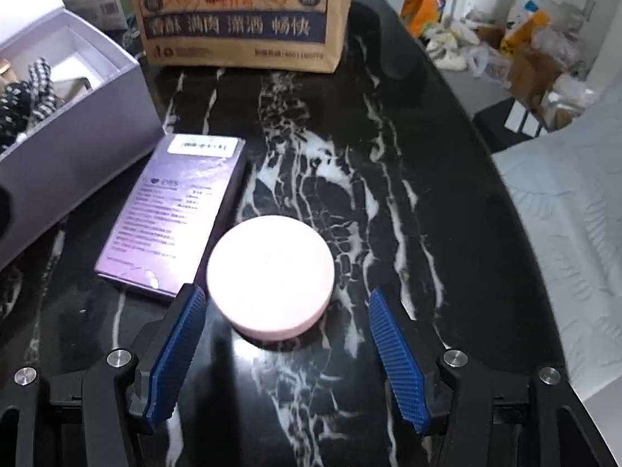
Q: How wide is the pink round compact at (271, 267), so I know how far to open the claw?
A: 4.9 cm
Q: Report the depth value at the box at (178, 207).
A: 15.6 cm
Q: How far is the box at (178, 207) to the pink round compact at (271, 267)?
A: 5.7 cm
